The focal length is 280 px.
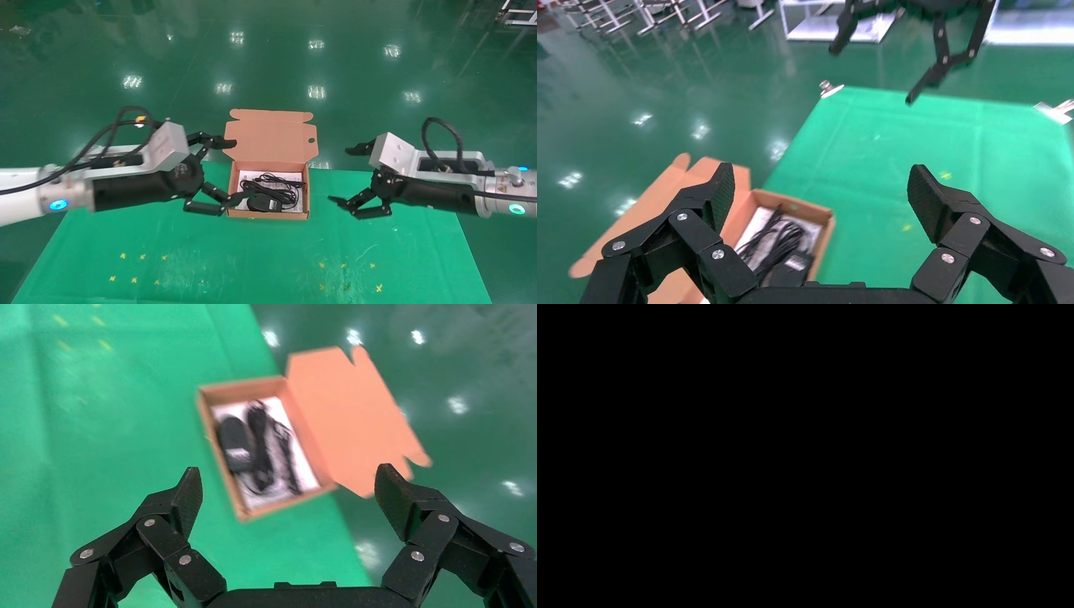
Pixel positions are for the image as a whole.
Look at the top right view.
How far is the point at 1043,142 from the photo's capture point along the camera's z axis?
599 mm

